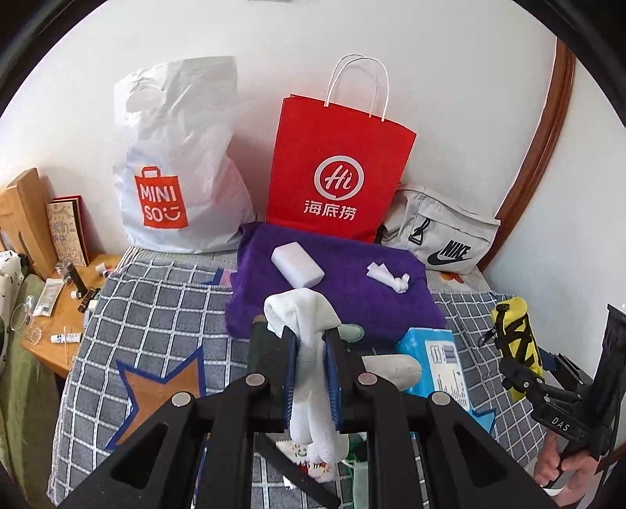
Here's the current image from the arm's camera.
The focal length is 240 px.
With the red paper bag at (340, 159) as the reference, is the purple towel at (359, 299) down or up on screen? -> down
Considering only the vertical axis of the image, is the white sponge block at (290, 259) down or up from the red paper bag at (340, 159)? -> down
